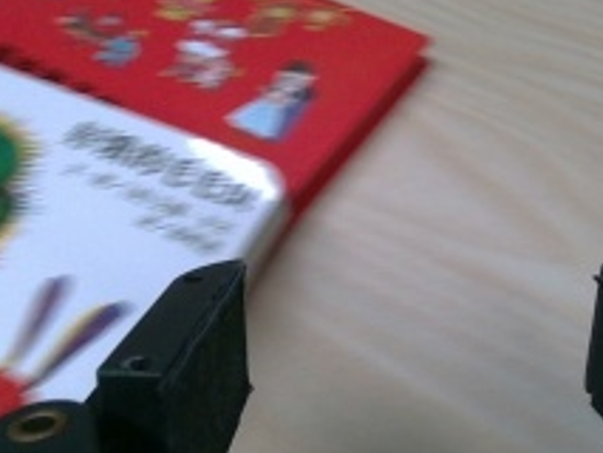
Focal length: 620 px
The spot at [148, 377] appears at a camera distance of 6.6 cm.
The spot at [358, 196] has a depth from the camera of 16.8 cm.
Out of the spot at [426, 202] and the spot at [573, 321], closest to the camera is the spot at [573, 321].
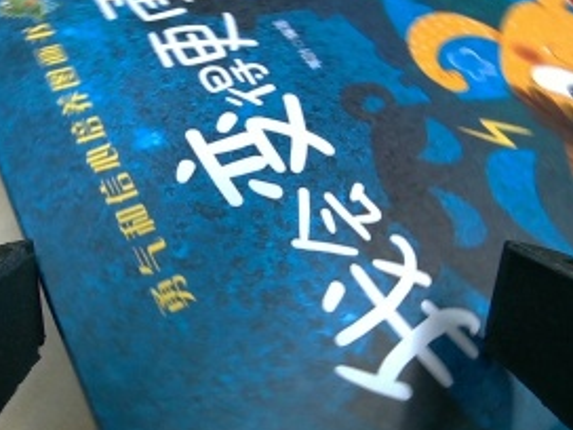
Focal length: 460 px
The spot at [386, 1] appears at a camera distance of 17.7 cm.
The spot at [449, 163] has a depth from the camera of 12.8 cm.
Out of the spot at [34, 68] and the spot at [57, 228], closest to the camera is the spot at [57, 228].
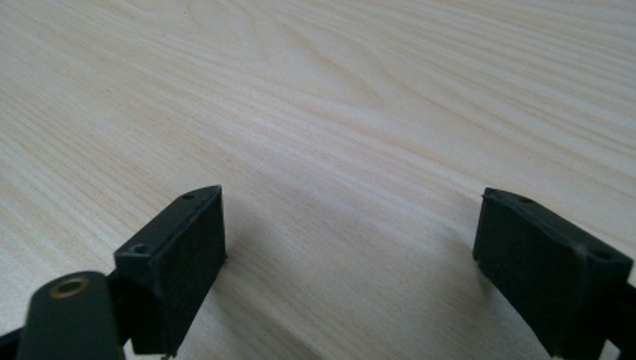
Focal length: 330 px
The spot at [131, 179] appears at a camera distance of 11.6 cm.
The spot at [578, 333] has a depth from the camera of 6.1 cm.
